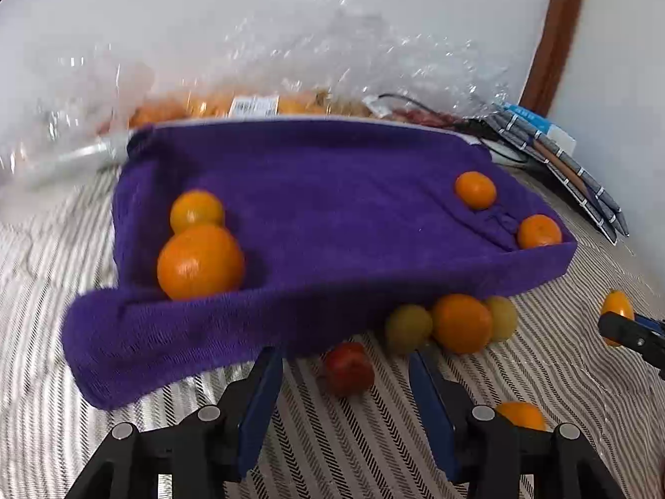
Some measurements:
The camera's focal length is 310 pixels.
Which way in the image, up or down, should the robot move the purple towel near 326,209 to put it at the small red fruit near 348,369? -> Down
To get to the purple towel near 326,209, which way along the depth axis does the small red fruit near 348,369 move, closer to the camera or farther from it? -> Farther
Does the width of the small red fruit near 348,369 exceed 40 millimetres? Reply YES or NO. -> NO
